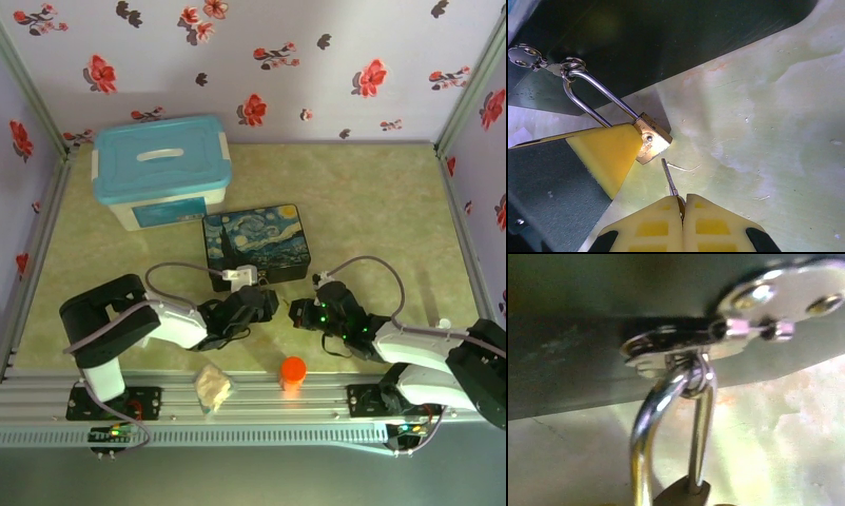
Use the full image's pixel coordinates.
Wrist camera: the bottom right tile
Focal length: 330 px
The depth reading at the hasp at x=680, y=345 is 6 cm.
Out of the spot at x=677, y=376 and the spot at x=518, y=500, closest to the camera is the spot at x=677, y=376.
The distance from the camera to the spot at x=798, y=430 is 17 cm.
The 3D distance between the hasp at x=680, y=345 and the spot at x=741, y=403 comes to 10 cm.
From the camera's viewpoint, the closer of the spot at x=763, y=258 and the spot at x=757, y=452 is the spot at x=763, y=258.
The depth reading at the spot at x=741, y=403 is 15 cm.
